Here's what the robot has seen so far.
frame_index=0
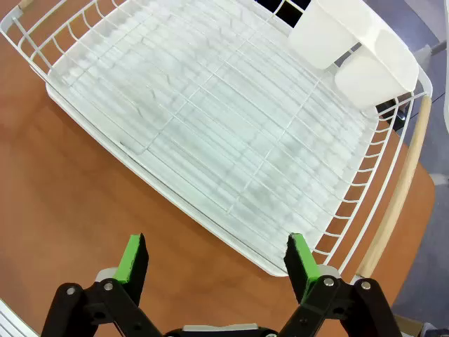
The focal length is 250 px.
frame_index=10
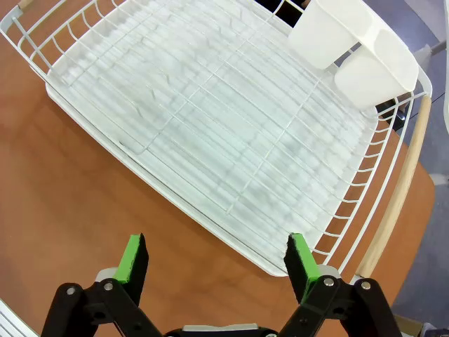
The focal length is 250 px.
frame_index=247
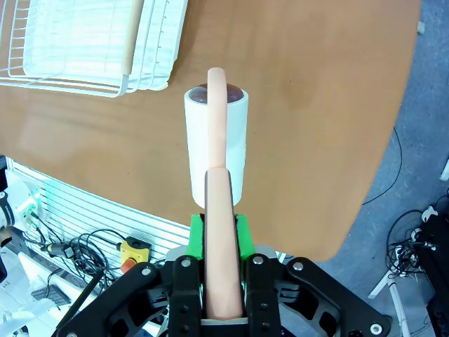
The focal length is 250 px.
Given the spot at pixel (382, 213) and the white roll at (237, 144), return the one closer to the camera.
the white roll at (237, 144)
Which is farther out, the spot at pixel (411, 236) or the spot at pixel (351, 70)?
the spot at pixel (411, 236)
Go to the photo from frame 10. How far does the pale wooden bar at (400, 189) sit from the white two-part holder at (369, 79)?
15.4 cm
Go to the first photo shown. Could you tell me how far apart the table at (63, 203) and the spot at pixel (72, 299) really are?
23.4 cm
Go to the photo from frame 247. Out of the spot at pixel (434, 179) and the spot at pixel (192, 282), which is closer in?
the spot at pixel (192, 282)
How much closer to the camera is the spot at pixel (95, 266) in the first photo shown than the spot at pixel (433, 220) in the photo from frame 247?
81.4 cm
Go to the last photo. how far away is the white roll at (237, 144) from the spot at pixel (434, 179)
148.3 cm
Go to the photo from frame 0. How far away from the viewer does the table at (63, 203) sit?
27.7 cm
